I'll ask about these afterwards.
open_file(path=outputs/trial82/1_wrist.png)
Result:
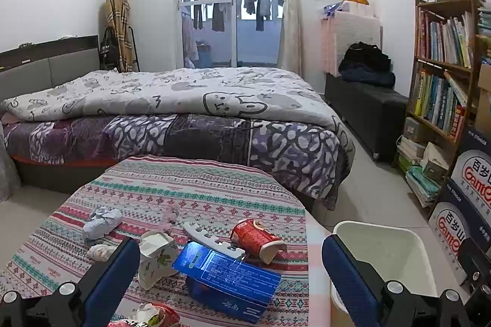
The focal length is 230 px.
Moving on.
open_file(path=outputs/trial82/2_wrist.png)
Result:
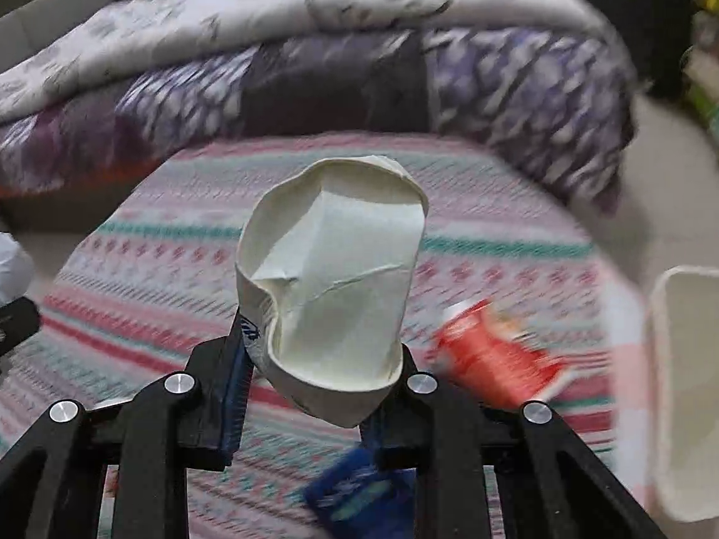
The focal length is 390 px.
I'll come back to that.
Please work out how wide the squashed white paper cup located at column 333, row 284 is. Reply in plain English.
4cm wide.
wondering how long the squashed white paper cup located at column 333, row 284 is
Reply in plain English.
About 6cm, I think.
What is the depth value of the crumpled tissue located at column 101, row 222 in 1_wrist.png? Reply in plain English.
Depth: 41cm.
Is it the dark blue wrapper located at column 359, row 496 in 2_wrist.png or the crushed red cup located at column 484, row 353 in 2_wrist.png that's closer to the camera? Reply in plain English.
It's the dark blue wrapper.
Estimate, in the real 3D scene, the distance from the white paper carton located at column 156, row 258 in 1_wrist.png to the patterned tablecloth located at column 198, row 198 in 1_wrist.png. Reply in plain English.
It's about 21cm.
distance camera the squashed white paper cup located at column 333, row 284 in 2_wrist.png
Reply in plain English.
I'd say 8cm.
